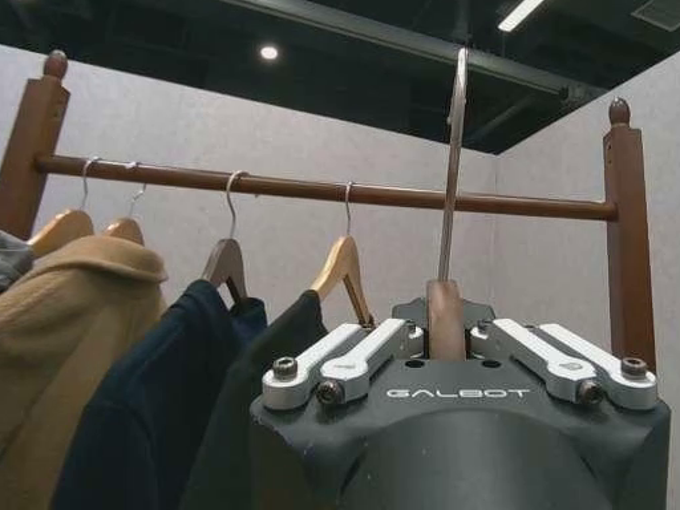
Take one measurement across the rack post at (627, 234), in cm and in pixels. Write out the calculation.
Real size: about 4.6 cm
Edges: (607, 236), (647, 233)
Size in pixels = sqrt((647 - 607)^2 + (236 - 233)^2) = 40 px
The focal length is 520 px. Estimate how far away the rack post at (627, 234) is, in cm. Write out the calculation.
Distance from the camera = focal length * real size / size in pixels = 520 * 4.6 / 40 = 59.8 cm
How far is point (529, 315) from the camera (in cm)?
218.6
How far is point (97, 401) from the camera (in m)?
0.374
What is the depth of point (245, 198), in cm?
216.9
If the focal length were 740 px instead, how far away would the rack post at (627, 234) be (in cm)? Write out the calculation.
Distance from the camera = focal length * real size / size in pixels = 740 * 4.6 / 40 = 85.1 cm
